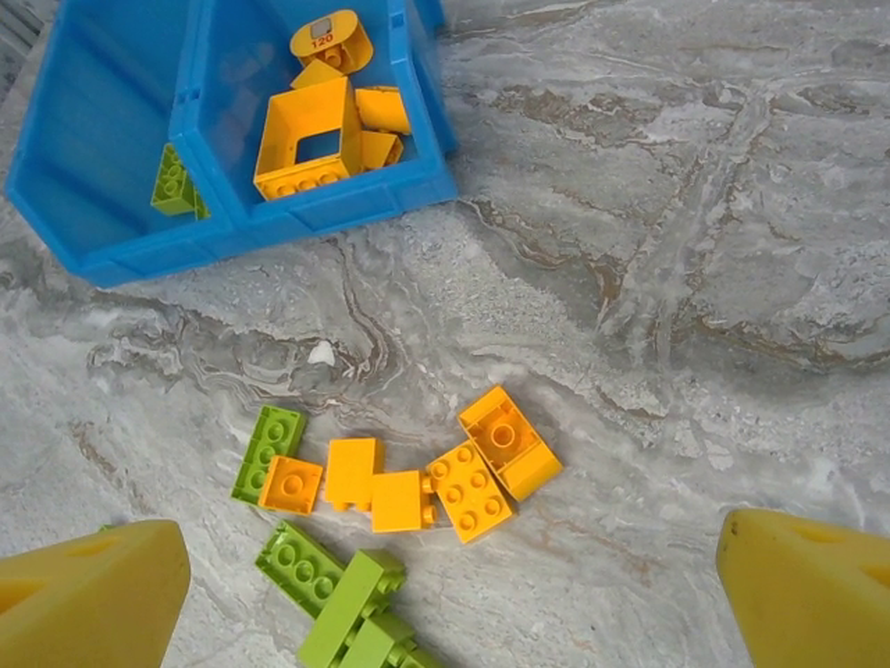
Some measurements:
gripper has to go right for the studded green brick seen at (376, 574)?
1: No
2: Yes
1

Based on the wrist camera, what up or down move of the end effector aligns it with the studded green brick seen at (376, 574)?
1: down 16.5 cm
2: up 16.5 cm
1

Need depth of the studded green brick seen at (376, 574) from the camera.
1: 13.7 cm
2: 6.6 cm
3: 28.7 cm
3

